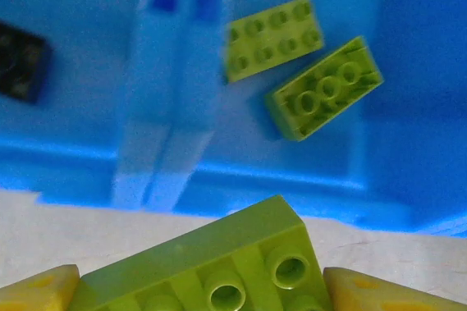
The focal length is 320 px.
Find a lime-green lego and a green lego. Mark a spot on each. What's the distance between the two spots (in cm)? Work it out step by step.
Lime-green lego: pixel (316, 96), depth: about 18.3 cm
Green lego: pixel (271, 37), depth: about 18.6 cm
Offset across the image: about 4.3 cm
Depth offset = 18.6 - 18.3 = 0.3 cm
Straight-line distance = sqrt(offset across the image^2 + depth offset^2) = sqrt(4.3^2 + 0.3^2) = 4.3 cm
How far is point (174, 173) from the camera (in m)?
0.10
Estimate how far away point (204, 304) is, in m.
0.08
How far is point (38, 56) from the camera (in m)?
0.15
